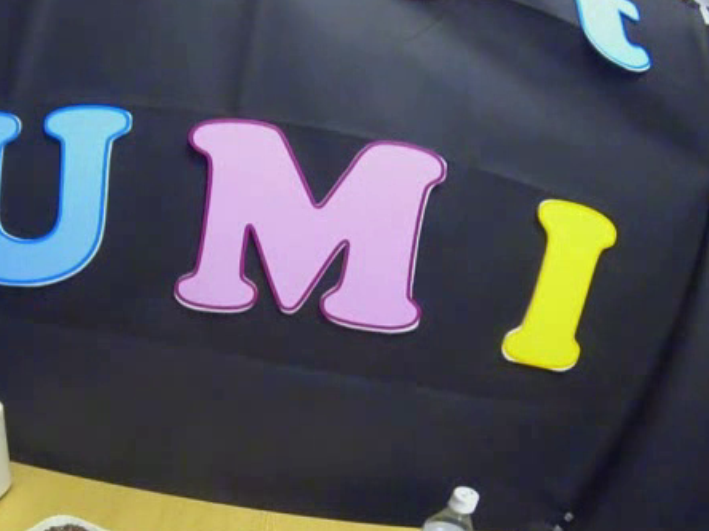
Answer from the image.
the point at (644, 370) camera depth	32.4 inches
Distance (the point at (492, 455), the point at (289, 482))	13.5 inches
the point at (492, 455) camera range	31.4 inches
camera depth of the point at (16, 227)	25.9 inches
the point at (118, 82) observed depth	26.0 inches
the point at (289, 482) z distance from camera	29.7 inches
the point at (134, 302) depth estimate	27.4 inches
